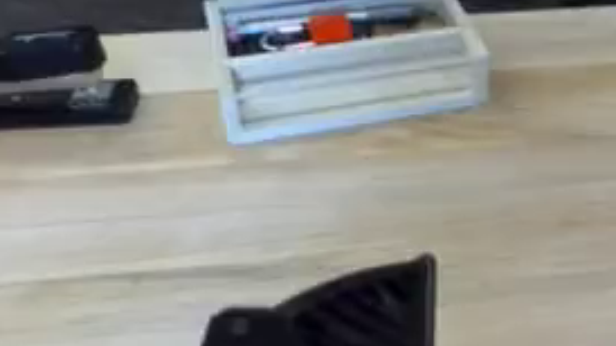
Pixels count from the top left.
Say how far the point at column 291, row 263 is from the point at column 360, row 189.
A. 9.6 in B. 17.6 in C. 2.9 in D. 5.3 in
C
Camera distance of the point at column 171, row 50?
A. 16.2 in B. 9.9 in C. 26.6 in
C
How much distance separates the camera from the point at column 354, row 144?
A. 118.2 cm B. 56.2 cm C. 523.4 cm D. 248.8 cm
B
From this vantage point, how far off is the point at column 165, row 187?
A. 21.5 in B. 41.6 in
A
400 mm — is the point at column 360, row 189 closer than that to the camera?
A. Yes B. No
B
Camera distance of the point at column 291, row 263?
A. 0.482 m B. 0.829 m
A
